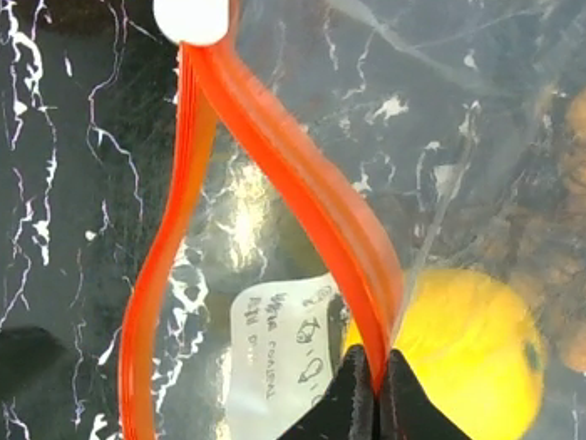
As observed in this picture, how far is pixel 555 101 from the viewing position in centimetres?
31.9

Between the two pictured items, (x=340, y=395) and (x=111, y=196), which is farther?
(x=111, y=196)

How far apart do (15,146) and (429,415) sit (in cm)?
36.9

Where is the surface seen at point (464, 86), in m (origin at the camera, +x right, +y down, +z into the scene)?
(0.088, -0.069, 0.334)

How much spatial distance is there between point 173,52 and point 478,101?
0.168m

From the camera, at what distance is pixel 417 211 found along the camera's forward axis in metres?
0.341

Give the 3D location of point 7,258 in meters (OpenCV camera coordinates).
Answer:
(-0.171, 0.024, 0.421)

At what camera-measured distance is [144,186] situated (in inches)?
15.42

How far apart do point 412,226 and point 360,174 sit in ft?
0.131

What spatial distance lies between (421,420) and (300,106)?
0.279 m

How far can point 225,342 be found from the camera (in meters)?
0.388

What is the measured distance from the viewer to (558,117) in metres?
0.318

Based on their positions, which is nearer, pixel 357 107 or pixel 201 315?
pixel 357 107

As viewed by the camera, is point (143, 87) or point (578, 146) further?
point (143, 87)

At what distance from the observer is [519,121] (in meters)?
0.326

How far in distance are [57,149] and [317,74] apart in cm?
16.0

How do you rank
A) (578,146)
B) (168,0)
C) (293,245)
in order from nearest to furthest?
(168,0) < (578,146) < (293,245)

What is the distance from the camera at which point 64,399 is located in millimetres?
423

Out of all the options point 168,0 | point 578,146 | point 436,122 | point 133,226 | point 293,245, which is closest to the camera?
point 168,0

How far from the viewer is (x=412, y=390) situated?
11.0cm

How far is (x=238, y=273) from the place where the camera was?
38.2cm

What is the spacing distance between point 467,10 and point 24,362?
0.853ft

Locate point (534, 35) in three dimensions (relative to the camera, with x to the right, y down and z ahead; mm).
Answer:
(120, -92, 321)
